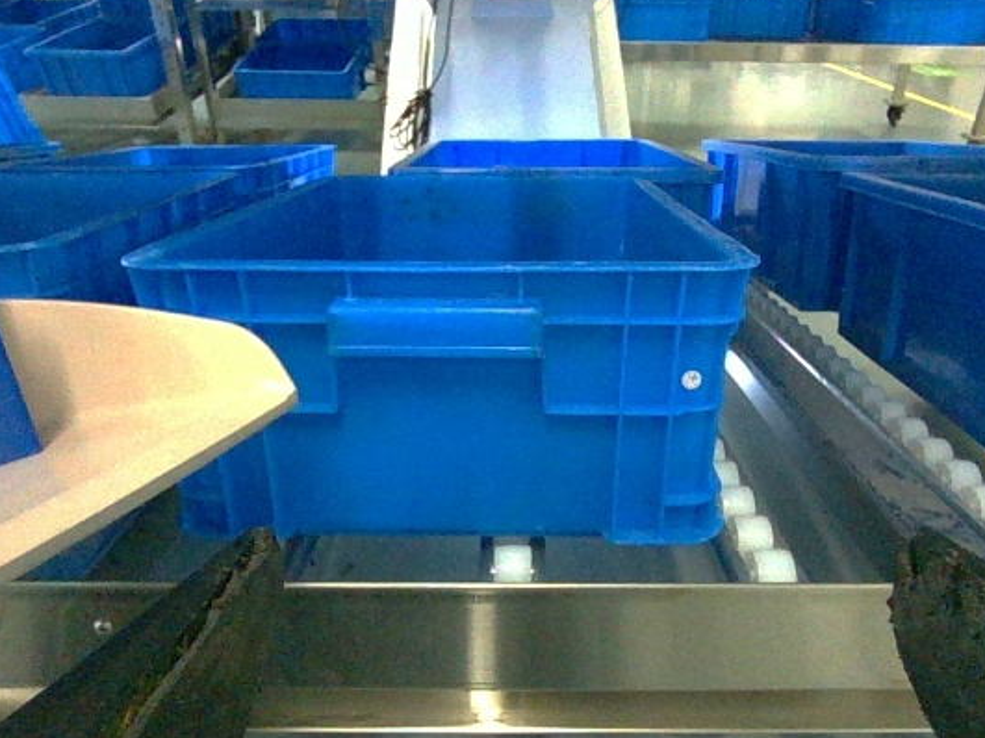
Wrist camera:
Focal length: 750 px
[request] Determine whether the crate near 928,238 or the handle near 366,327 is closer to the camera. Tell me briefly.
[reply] Closer: the handle
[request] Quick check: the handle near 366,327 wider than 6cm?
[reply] no
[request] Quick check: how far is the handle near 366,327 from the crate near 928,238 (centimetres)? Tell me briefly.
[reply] Approximately 50.2cm.
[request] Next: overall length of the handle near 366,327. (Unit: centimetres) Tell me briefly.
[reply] Around 10.2cm, longest side.
